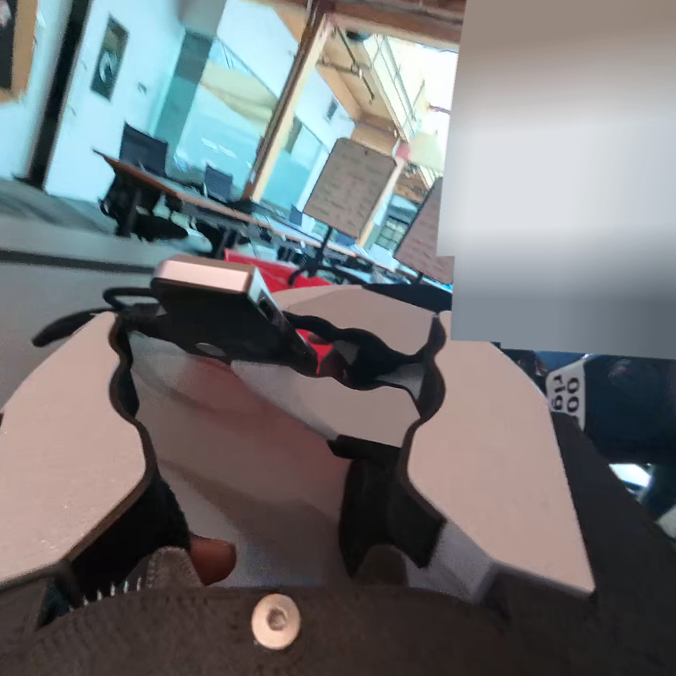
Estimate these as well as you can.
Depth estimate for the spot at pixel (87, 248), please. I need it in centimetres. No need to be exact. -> 58 cm
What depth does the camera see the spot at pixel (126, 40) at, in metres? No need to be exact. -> 4.38 m
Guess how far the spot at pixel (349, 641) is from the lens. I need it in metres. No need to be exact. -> 0.05 m
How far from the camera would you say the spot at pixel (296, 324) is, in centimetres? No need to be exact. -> 19 cm
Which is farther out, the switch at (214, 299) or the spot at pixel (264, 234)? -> the spot at pixel (264, 234)
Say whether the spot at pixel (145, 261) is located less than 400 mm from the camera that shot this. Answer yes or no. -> no
